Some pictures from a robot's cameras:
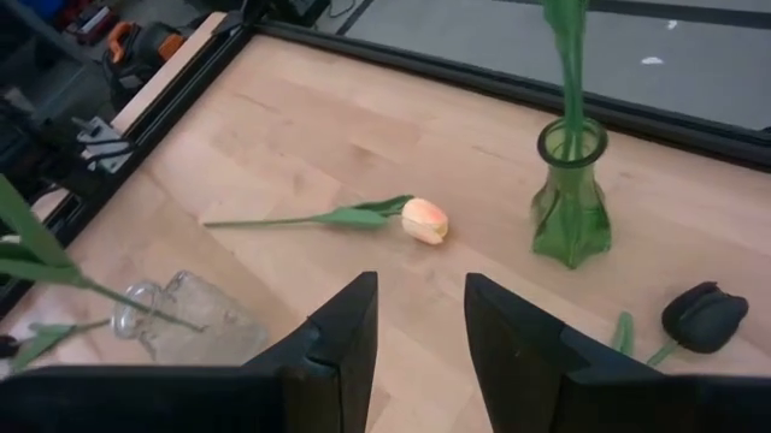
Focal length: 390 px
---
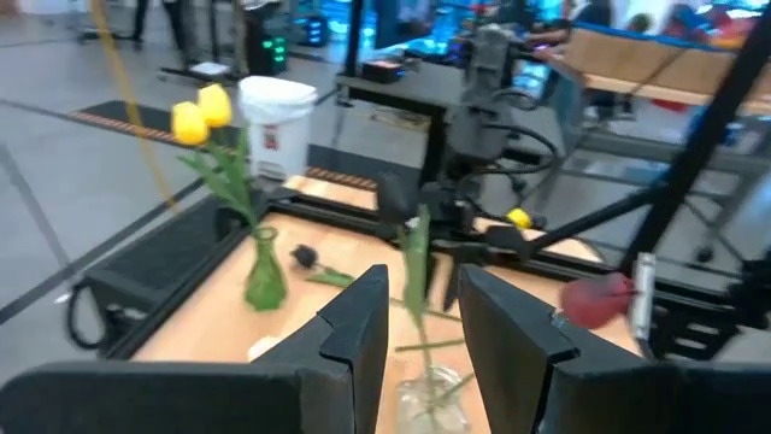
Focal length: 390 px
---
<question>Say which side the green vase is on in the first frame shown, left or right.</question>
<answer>Right.</answer>
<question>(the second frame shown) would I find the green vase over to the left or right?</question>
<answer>Left.</answer>
